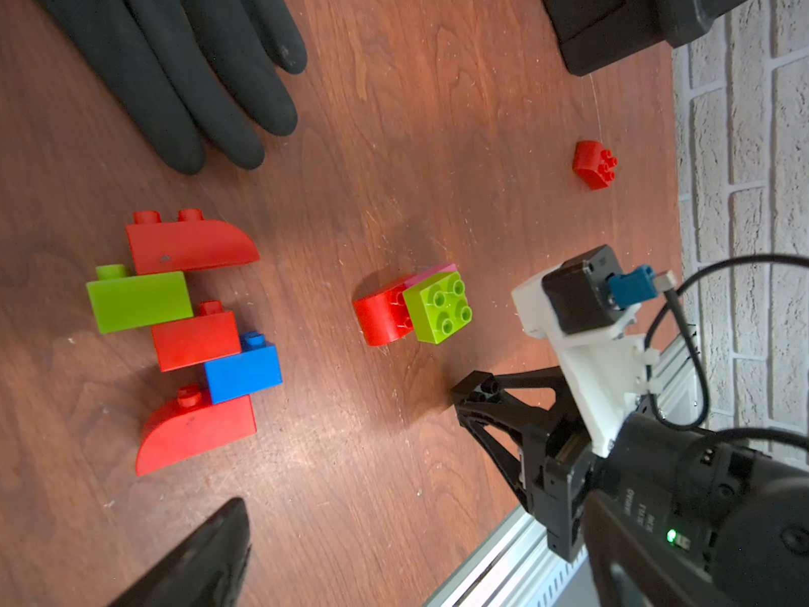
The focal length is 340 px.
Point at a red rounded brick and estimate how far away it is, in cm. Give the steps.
Position in the image: (384, 317)
Endpoints: (380, 289), (400, 339)
Apparent size = sqrt((400 - 380)**2 + (339 - 289)**2) = 54 px
Real size ~ 3.4 cm
Depth = focal length * real size / apparent size = 340 * 3.4 / 54 = 21.4 cm
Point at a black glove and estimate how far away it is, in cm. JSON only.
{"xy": [176, 78], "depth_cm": 15.0}
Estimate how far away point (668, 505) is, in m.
0.154
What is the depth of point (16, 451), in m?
0.142
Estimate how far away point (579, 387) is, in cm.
16.1
